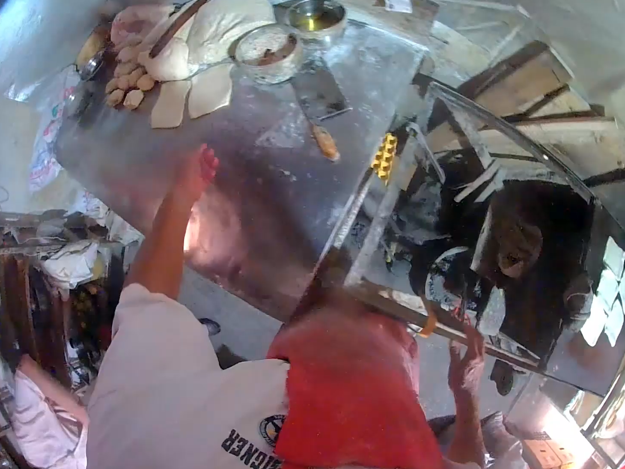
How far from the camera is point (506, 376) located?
1.014 metres

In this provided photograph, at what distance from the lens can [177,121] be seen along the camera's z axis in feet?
2.000

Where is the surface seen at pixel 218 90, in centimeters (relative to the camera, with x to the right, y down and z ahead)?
(-25.3, -38.8, 59.8)

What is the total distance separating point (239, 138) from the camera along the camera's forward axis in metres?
0.589

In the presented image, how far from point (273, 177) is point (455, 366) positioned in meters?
0.557

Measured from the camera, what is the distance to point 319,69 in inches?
22.16

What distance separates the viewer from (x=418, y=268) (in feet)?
3.784

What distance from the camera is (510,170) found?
0.687 meters

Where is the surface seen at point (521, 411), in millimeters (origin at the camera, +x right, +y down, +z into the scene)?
(1499, 1258, 1104)

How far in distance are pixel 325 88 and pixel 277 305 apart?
1.708ft

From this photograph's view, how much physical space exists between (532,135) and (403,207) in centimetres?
69.8

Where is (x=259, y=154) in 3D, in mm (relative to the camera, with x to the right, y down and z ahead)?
(-122, -184, 580)

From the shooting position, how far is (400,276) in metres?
1.174

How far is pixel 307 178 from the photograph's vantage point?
56.6cm

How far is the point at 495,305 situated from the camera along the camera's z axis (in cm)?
85.7

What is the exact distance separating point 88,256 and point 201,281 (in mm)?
643

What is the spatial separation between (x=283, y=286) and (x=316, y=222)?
0.519 feet
